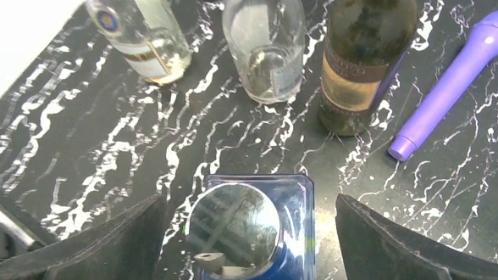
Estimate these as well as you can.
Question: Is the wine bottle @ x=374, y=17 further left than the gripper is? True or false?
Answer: false

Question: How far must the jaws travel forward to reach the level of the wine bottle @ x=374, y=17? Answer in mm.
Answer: approximately 162mm

